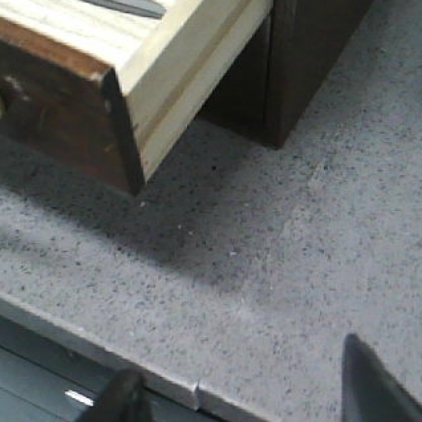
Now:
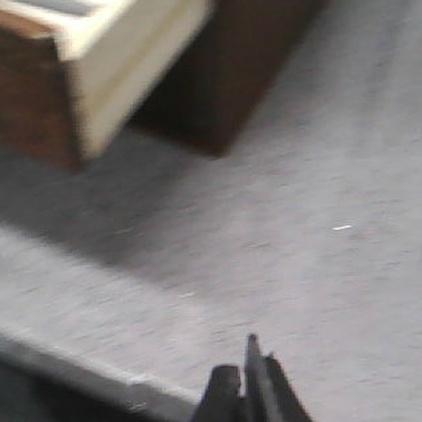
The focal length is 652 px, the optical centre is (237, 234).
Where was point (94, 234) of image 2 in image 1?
[149, 229]
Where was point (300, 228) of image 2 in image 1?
[363, 234]
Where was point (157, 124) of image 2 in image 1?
[217, 110]
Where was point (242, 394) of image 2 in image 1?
on the gripper
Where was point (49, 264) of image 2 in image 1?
[103, 261]
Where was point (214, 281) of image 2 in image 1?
[270, 289]
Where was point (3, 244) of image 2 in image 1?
[57, 236]
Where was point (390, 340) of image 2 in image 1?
out of view
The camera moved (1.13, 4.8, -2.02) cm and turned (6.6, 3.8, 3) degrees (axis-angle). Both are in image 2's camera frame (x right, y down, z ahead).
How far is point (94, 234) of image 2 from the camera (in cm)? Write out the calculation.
Same point in image 1: (149, 229)
Lens distortion: small
With the camera's turn undone = (149, 229) rotated by (-6.6, -3.8, -3) degrees = (106, 311)
Parallax in y = 311 − 234 = 77 px
Pixels from centre = 311 − 234 = 77 px
Depth = (focal length × move down − pixels from centre × move ahead) / parallax = (652 × 4.8 − 77 × (-2.02)) / 77 = (3129.6 − (-155.54)) / 77 = 3285.14 / 77 = 42.7 cm
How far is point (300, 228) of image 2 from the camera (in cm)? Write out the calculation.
Same point in image 1: (363, 234)
Lens distortion: small
With the camera's turn undone = (363, 234) rotated by (-6.6, -3.8, -3) degrees = (321, 304)
Parallax in y = 304 − 228 = 76 px
Pixels from centre = 304 − 234 = 70 px
Depth = (focal length × move down − pixels from centre × move ahead) / parallax = (652 × 4.8 − 70 × (-2.02)) / 76 = (3129.6 − (-141.4)) / 76 = 3271 / 76 = 43.0 cm
